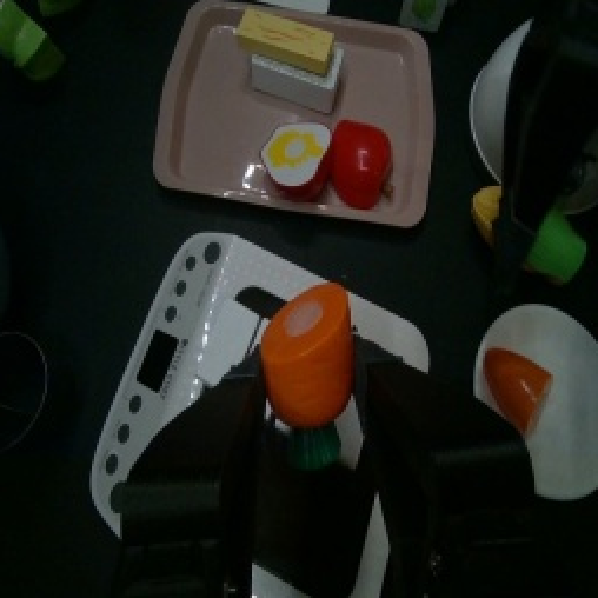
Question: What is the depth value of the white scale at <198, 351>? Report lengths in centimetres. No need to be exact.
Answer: 22

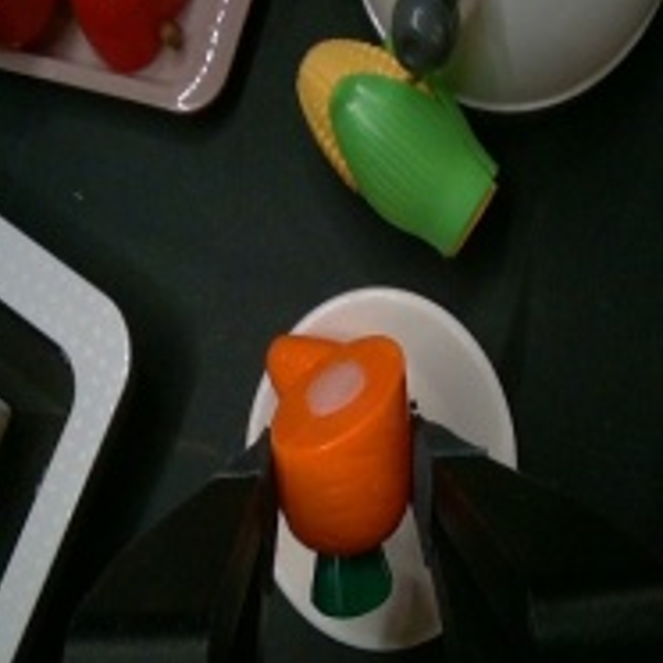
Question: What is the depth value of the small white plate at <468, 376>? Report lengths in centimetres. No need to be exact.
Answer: 22

